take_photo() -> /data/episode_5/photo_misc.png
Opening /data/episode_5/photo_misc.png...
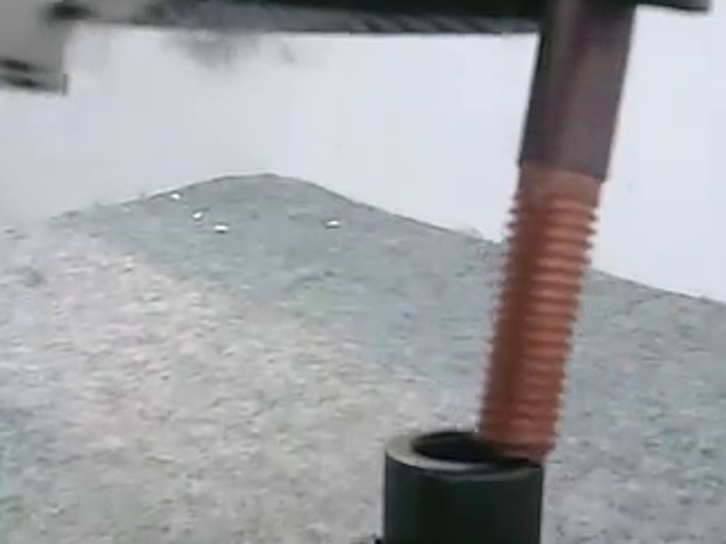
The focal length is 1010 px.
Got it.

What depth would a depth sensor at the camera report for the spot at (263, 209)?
29.1 inches
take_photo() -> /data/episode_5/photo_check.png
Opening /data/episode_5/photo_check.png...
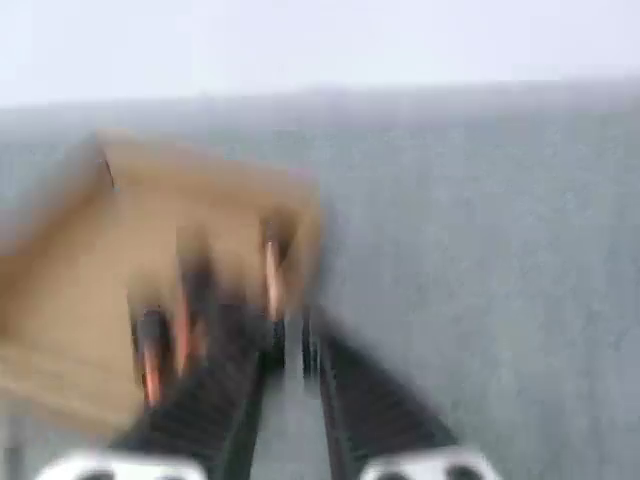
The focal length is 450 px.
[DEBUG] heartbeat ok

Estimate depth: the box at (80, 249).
12.1 inches
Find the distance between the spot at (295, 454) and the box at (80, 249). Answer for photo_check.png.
7.9 inches
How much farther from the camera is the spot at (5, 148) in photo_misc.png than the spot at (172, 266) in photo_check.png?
35.6 inches
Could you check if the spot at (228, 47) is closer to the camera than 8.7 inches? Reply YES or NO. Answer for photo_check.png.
NO
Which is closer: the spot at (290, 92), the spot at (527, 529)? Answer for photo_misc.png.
the spot at (527, 529)
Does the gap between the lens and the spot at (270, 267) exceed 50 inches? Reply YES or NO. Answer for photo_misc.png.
NO
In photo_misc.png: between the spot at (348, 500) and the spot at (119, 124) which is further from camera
the spot at (119, 124)
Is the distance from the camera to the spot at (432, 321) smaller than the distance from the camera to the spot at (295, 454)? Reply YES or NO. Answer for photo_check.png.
NO
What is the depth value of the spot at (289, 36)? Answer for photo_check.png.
16.6 inches
